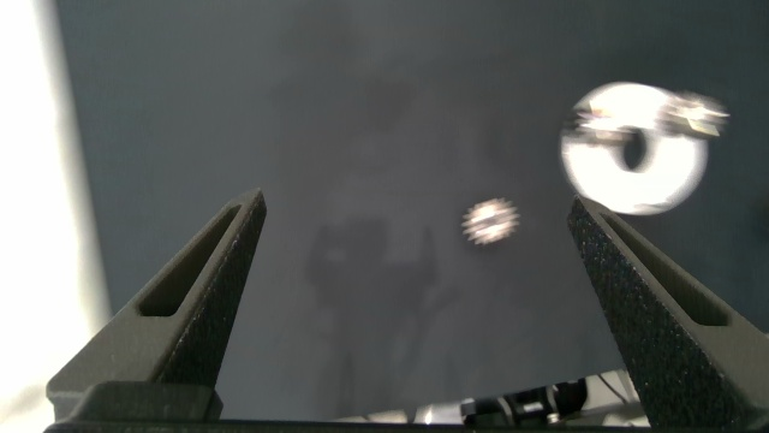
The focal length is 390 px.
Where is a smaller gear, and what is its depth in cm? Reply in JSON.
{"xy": [489, 224], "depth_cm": 42.2}
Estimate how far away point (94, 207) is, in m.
0.40
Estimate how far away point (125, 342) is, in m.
0.07
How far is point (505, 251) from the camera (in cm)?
42.3
